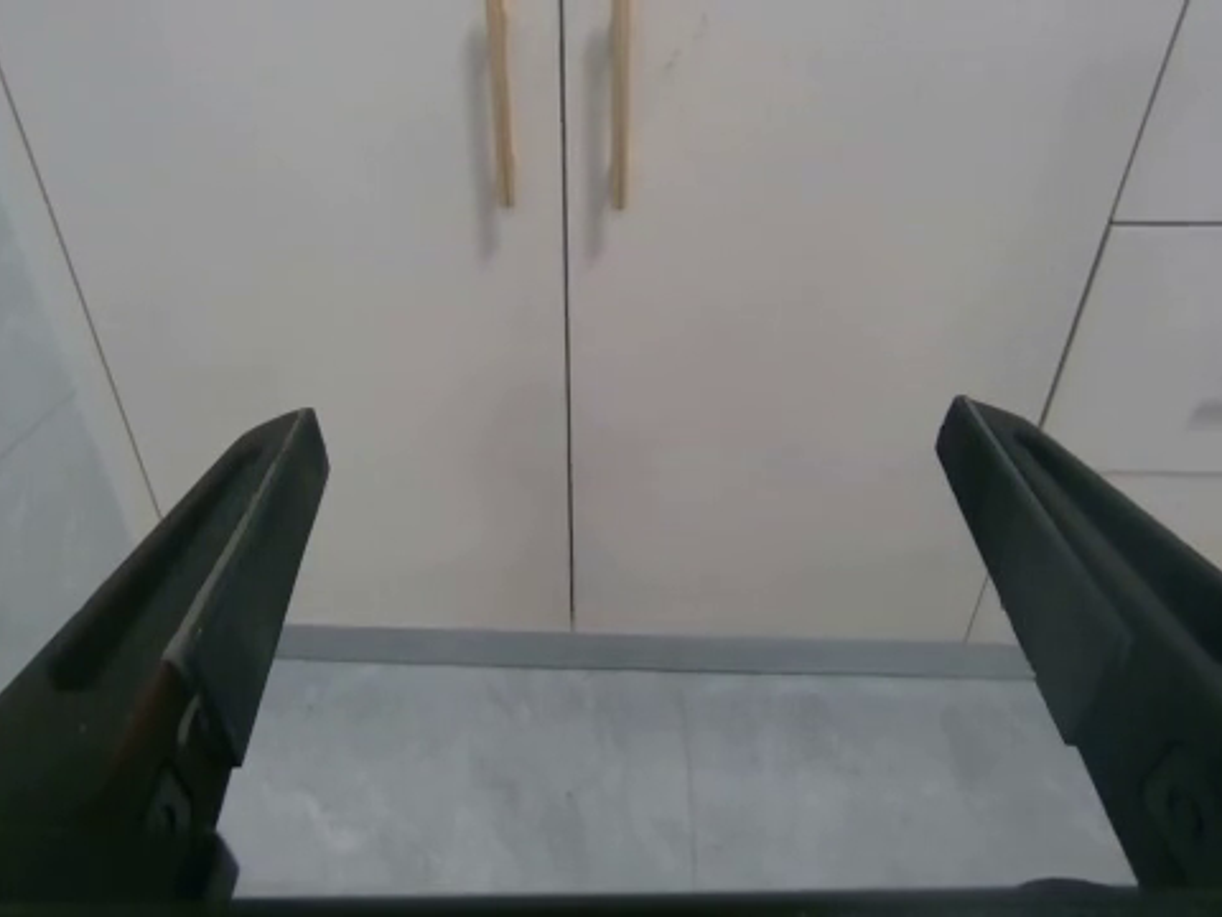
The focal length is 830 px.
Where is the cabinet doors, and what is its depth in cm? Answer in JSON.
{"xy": [785, 332], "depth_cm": 68.8}
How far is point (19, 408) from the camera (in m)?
0.656
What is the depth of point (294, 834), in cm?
84.1
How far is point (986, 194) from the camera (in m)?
0.618
